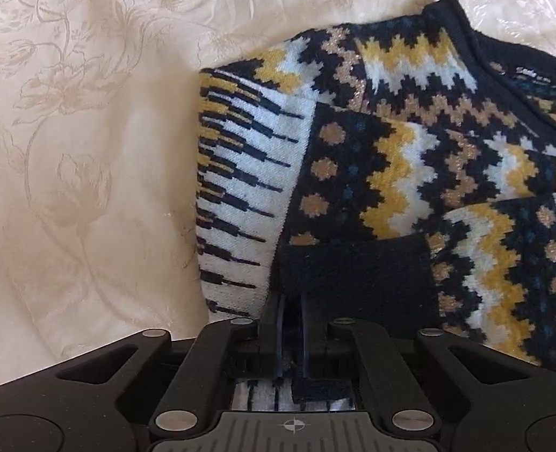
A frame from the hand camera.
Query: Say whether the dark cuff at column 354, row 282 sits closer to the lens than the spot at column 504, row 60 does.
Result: Yep.
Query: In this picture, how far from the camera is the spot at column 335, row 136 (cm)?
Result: 18.6
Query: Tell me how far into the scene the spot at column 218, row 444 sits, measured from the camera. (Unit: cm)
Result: 5.7
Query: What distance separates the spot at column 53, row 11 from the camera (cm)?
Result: 25.8
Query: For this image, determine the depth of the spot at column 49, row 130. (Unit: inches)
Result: 8.2
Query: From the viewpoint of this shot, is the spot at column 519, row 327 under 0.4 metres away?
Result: Yep.
